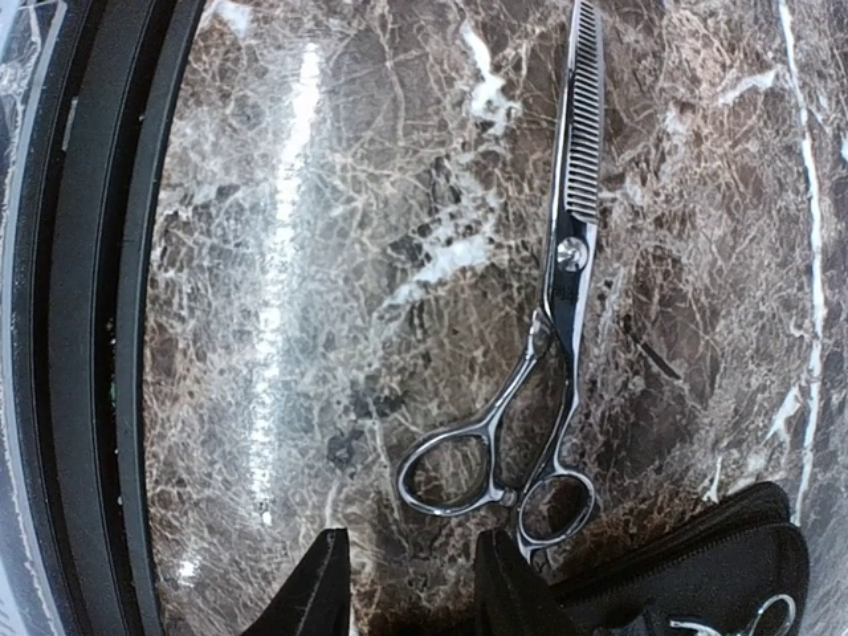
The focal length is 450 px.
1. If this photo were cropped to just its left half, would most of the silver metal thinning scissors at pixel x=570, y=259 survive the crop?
no
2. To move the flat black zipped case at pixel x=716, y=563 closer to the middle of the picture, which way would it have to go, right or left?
left
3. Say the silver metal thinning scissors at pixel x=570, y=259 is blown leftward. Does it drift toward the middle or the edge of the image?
the middle
